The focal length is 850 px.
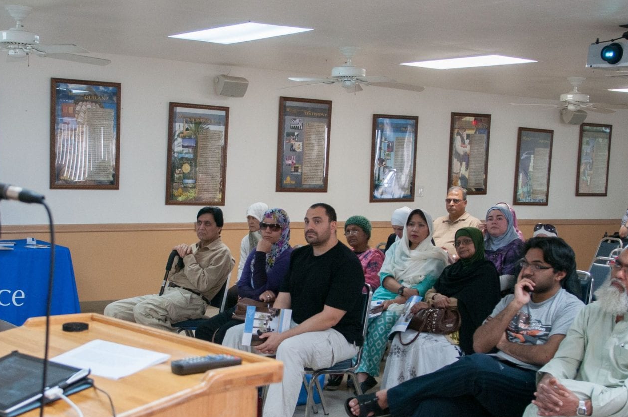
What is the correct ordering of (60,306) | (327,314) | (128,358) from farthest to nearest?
(60,306) > (327,314) > (128,358)

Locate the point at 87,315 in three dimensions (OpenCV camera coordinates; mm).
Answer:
(-666, 315, 2446)

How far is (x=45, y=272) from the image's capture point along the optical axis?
7431mm

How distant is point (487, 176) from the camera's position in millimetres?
12414

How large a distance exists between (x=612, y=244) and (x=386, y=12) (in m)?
4.03

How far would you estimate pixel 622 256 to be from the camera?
3.50 m

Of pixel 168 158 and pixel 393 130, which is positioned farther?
pixel 393 130

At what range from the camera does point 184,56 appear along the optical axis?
29.6 ft

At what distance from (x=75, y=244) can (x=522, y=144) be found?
7.07m

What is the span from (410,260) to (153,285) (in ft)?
14.0

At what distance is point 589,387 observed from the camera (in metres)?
3.28

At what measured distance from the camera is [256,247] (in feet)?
20.1

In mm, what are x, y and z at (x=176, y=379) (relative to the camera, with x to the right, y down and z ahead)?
(-287, 356, 1730)

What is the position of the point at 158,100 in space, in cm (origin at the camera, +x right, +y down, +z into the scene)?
(-170, -118, 930)

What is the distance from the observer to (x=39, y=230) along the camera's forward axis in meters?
8.50

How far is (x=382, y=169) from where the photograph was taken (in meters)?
11.2

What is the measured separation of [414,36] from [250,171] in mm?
3327

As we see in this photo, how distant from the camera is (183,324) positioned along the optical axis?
5.76 m

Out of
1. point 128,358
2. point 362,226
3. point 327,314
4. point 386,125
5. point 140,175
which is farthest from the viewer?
point 386,125

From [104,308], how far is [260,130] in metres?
2.96

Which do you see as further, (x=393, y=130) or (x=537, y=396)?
(x=393, y=130)

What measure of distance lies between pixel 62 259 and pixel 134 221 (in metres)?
1.59

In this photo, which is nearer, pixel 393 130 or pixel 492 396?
pixel 492 396
